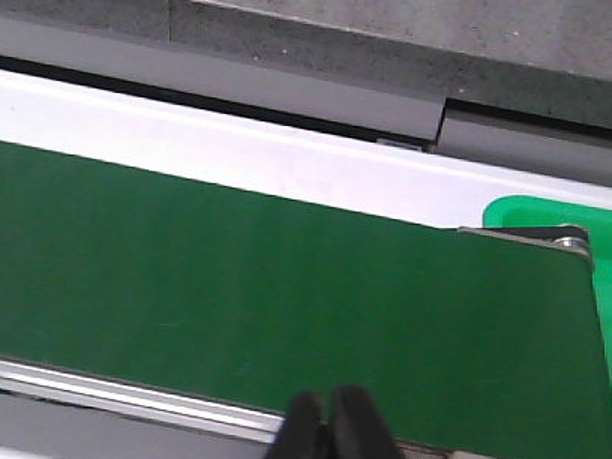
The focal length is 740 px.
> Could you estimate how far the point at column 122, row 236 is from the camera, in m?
0.385
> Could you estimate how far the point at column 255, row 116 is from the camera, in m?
0.612
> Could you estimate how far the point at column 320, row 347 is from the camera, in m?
0.343
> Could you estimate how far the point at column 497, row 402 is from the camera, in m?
0.329
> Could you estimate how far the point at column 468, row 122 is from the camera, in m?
0.582
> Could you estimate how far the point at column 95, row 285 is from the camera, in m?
0.357
